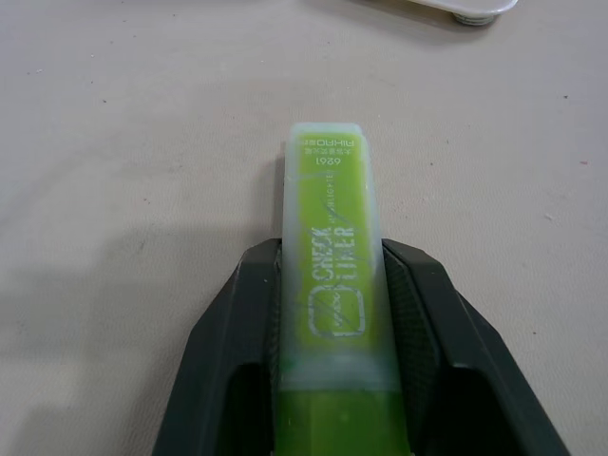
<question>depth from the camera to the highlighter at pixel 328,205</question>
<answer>0.101m</answer>
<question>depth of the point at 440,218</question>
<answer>0.111m</answer>
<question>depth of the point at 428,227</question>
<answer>0.109m</answer>
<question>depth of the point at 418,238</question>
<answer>0.105m</answer>
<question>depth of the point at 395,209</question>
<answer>0.111m</answer>
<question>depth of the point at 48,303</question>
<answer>0.102m</answer>
